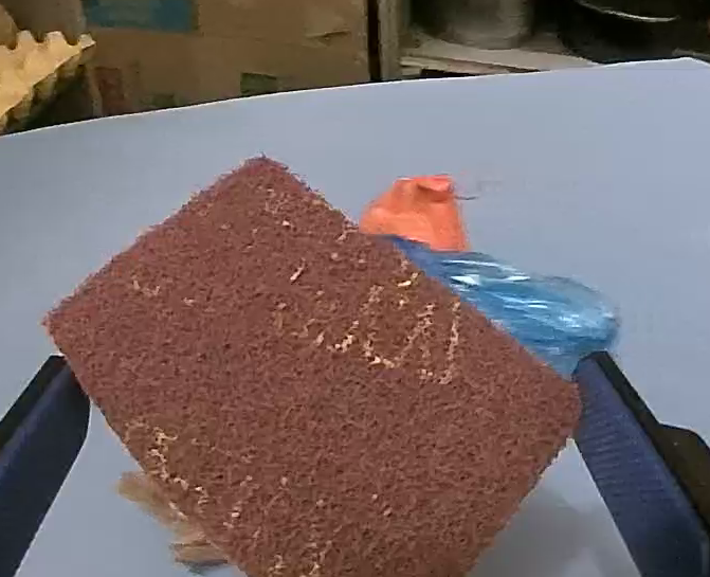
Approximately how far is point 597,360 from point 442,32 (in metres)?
0.84

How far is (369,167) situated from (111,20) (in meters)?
0.50

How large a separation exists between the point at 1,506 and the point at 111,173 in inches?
13.19

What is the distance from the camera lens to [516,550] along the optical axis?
0.22m

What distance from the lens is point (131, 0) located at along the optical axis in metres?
0.69

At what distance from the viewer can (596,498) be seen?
23.1cm

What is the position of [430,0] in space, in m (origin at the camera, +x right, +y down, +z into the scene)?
(0.108, -0.397, 0.843)

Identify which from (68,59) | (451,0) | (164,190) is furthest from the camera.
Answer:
(451,0)

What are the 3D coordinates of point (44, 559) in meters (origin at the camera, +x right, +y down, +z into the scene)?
(-0.113, 0.106, 0.212)

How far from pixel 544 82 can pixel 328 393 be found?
1.374 feet

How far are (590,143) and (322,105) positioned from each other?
18.4 centimetres

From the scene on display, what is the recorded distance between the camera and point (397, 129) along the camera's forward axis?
41.3 centimetres

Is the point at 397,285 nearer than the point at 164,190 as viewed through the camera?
Yes

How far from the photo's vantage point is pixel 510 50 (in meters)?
0.85

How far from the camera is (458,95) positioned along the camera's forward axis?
1.460ft

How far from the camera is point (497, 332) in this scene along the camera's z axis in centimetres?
11.4

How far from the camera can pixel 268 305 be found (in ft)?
0.38

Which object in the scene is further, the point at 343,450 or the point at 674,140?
the point at 674,140

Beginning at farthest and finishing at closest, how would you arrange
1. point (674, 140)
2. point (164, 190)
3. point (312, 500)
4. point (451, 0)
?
1. point (451, 0)
2. point (674, 140)
3. point (164, 190)
4. point (312, 500)

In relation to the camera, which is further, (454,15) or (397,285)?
(454,15)

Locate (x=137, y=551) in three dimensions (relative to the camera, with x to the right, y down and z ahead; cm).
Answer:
(-7.8, 9.9, 21.7)

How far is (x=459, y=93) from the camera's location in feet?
1.46

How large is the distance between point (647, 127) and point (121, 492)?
1.299ft
